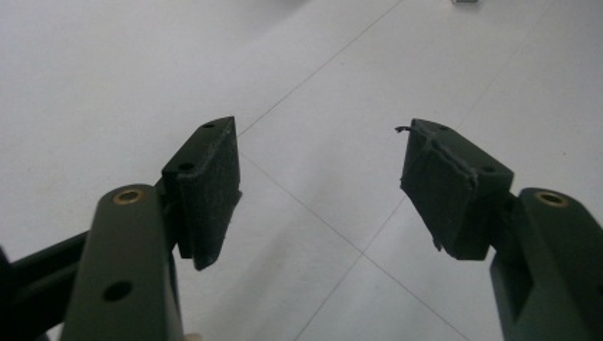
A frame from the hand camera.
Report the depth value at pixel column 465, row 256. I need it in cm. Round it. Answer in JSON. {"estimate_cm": 8}
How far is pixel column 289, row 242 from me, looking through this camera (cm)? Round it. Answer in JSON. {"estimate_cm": 15}
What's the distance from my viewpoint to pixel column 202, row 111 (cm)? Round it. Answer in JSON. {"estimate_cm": 19}
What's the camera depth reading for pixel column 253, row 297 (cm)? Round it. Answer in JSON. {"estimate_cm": 14}
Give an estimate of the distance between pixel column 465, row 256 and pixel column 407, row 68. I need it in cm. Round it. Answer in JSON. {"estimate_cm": 15}
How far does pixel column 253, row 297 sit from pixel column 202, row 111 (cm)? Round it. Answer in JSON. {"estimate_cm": 11}
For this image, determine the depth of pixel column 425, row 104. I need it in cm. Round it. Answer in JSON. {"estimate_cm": 19}
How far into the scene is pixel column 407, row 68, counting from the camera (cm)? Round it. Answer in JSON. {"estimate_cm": 20}
